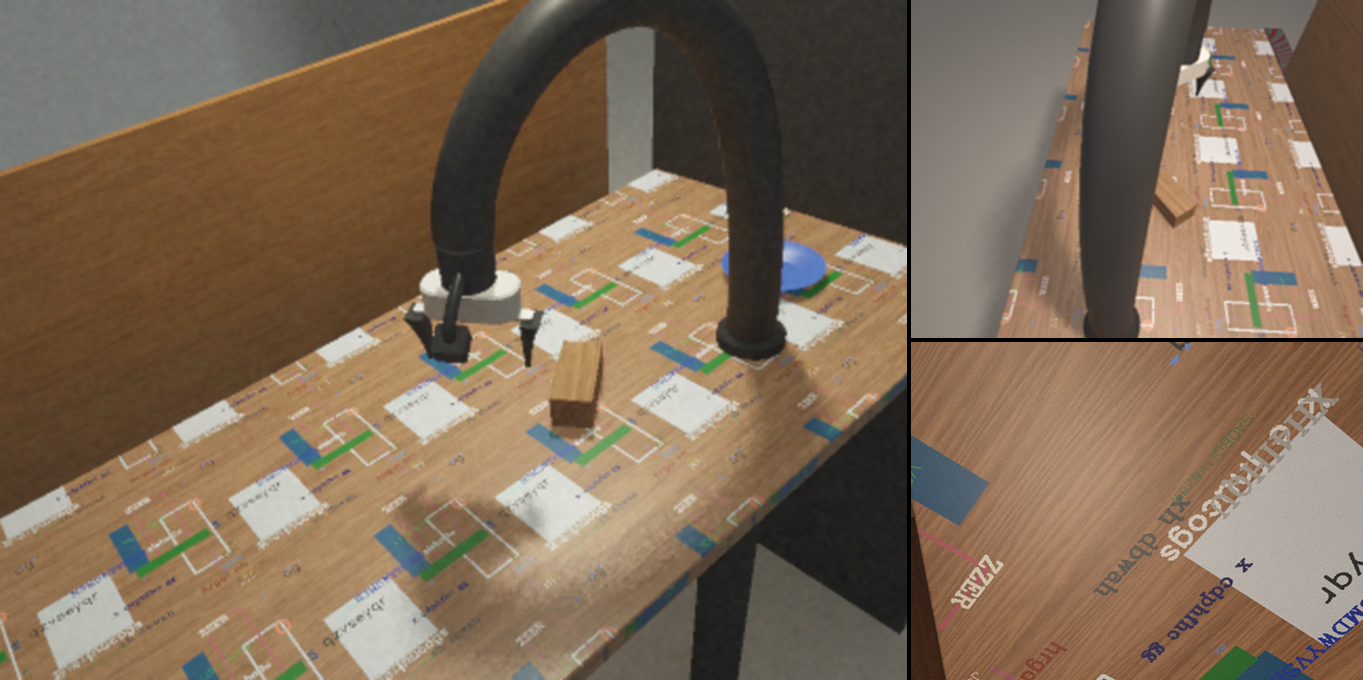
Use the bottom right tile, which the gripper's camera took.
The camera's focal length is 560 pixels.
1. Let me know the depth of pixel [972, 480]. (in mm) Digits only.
218
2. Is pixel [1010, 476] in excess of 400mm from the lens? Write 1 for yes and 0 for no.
0
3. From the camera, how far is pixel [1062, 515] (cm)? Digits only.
22.9
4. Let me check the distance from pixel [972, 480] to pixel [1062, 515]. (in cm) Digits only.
3.8
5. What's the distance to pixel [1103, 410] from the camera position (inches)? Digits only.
8.3
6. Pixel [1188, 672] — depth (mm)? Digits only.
277
